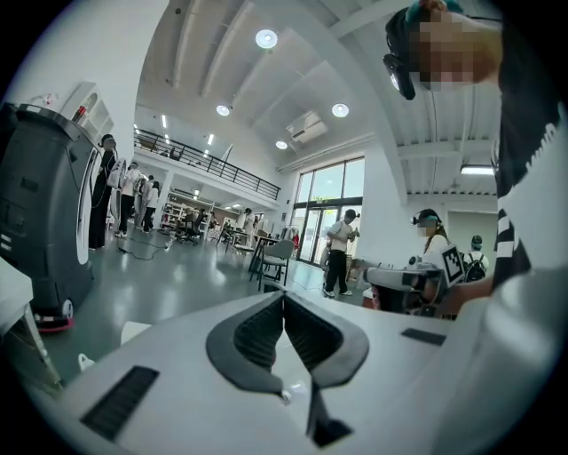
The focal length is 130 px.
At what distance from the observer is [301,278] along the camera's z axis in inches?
116.75

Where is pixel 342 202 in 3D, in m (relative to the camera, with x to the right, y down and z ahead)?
(2.245, -0.918, 4.728)

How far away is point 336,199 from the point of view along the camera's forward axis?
494.2cm

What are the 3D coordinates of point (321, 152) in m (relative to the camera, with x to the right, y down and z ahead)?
(1.666, -3.130, 5.104)

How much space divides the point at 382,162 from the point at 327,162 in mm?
2403

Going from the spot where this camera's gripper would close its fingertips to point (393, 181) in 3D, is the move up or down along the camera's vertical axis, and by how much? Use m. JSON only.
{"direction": "up", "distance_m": 1.334}

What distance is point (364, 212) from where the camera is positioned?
3648 millimetres

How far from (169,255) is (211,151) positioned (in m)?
7.254

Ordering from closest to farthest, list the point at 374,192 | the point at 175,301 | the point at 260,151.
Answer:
1. the point at 175,301
2. the point at 374,192
3. the point at 260,151

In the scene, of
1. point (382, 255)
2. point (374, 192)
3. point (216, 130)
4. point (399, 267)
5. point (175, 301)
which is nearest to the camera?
point (175, 301)

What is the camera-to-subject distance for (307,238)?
18.691 feet

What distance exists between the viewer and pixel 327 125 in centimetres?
441.9

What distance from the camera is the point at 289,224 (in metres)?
6.452

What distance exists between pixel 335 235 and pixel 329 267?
59.2 centimetres

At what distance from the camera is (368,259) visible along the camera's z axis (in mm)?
3212

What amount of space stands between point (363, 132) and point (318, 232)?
417.5 cm

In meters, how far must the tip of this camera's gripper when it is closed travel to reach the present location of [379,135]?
2.185

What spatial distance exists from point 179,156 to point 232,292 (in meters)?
5.952

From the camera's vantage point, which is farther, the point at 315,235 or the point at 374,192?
the point at 315,235

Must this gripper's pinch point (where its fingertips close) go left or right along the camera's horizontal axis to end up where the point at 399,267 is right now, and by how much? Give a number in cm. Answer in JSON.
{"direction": "right", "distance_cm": 282.5}

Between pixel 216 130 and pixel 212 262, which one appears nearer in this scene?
pixel 212 262

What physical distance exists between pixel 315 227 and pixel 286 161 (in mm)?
4098

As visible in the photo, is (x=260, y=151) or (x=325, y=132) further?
(x=260, y=151)

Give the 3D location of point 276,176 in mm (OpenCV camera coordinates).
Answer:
(-322, -2851, 7316)

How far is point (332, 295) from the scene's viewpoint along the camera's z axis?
7.011 feet

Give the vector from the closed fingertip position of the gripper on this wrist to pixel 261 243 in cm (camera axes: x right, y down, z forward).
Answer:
(-40.7, 26.2, 243.3)

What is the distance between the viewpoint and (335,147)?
181.06 inches
